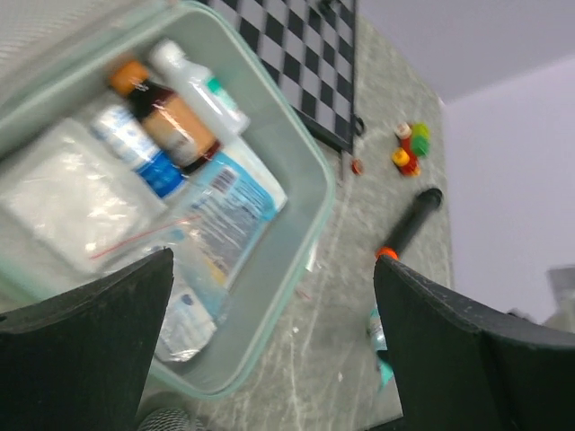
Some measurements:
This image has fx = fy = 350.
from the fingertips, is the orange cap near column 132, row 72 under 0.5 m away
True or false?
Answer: True
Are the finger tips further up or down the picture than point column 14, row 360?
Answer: Up
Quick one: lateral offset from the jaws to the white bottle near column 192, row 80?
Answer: 8.0 cm to the left
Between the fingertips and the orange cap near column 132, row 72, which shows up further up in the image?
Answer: The orange cap near column 132, row 72
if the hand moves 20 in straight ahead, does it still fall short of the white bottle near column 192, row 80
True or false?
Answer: False
